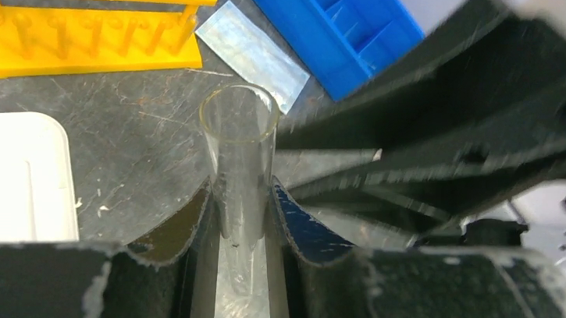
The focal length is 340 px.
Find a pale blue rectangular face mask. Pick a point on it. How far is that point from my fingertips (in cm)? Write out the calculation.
Where the fingertips would meet: at (242, 181), depth ≈ 14.9 cm
Pale blue rectangular face mask: at (229, 33), depth ≈ 49.1 cm
Forward = object depth - fingertip depth = 49.1 - 14.9 = 34.2 cm
Right of the fingertips ≈ -2.5 cm
Down from the fingertips ≈ -17.3 cm
Straight-line distance = sqrt(forward^2 + right^2 + down^2) = sqrt(34.2^2 + (-2.5)^2 + (-17.3)^2) = 38.4 cm
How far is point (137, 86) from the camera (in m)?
0.41
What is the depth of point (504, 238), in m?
0.43
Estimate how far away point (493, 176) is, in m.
0.14
